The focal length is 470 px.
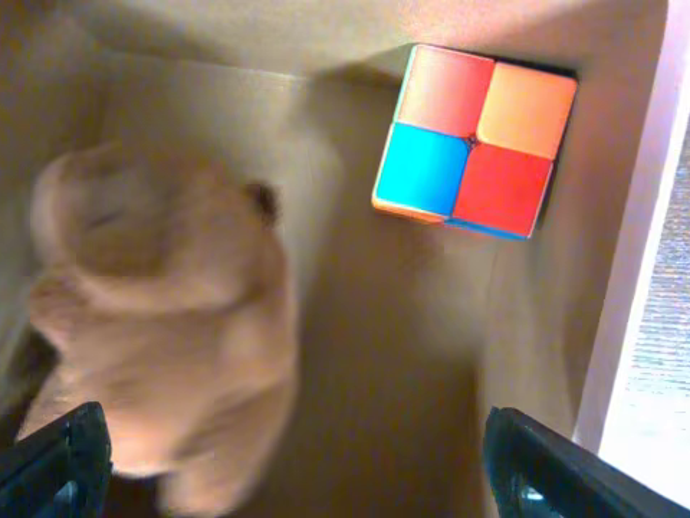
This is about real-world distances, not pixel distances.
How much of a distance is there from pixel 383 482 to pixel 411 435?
25 mm

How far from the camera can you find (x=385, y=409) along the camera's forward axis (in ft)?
0.67

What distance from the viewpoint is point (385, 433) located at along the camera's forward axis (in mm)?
204

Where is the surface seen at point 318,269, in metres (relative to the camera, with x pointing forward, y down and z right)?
(0.204, 0.005, -0.012)

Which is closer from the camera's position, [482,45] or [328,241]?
[482,45]

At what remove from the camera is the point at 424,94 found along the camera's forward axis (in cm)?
14.8

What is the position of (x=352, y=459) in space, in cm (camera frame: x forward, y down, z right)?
(20.5, 8.8, 0.3)

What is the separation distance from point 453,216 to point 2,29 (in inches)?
6.20

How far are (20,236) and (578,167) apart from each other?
19.5cm

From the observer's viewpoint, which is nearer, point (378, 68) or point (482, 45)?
point (482, 45)

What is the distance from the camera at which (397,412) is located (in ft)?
0.67

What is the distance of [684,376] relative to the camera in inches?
7.87

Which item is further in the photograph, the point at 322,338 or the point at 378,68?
the point at 322,338

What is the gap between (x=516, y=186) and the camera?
0.15 meters

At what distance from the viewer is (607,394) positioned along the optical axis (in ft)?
0.36

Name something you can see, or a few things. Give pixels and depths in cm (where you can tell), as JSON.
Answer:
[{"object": "colourful cube", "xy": [475, 140], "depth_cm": 14.8}, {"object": "blurred brown plush toy", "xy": [157, 344]}, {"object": "wall", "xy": [643, 217], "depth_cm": 10.2}]

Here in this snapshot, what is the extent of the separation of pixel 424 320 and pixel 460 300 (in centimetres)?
1.7

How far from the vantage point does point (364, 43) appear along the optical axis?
0.15m
